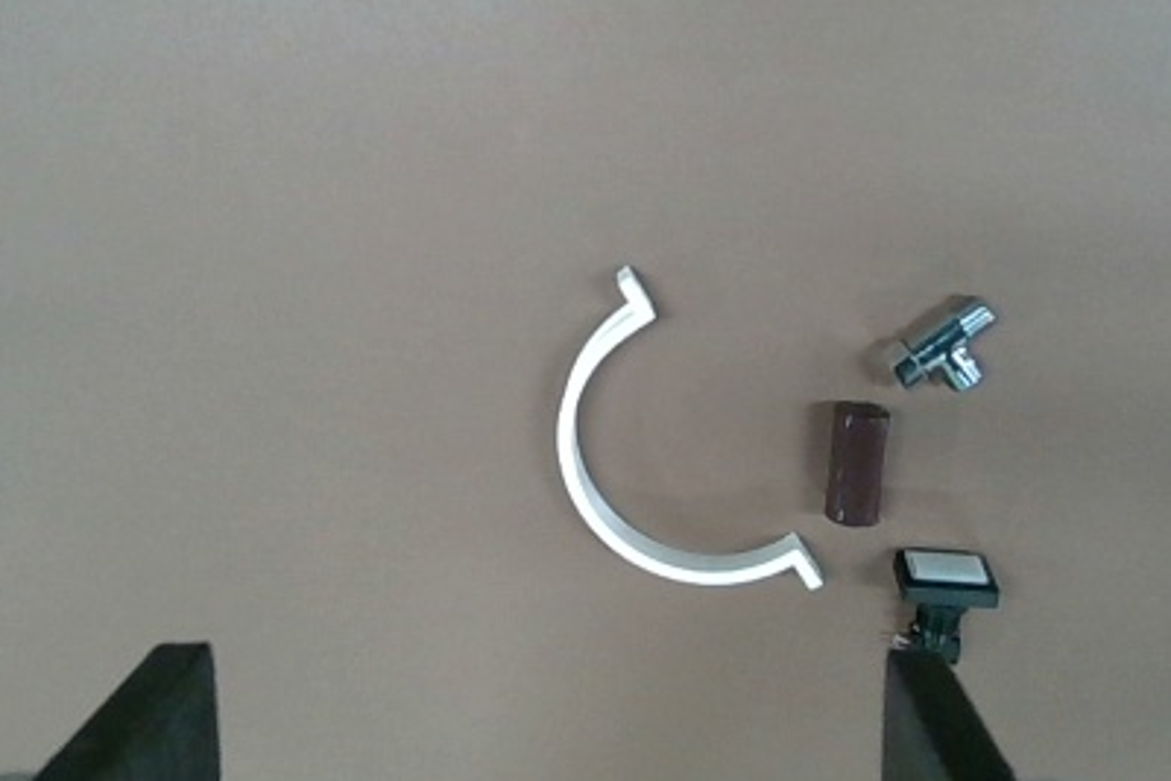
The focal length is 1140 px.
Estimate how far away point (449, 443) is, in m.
0.628
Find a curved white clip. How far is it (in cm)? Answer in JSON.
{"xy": [627, 542], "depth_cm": 61.6}
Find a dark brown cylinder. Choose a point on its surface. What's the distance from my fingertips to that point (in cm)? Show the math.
Where the fingertips would meet: at (549, 713), depth ≈ 16.4 cm
Dark brown cylinder: at (856, 463), depth ≈ 59.5 cm
Ahead = object depth - fingertip depth = 59.5 - 16.4 = 43.1 cm
Right of the fingertips ≈ 13.3 cm
Down from the fingertips ≈ 3.2 cm
Straight-line distance = √(ahead² + right² + down²) = √(43.1² + 13.3² + 3.2²) = 45.2 cm
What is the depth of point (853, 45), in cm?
57.5
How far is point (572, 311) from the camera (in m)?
0.610
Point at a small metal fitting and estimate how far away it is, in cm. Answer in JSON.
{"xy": [941, 352], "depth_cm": 58.6}
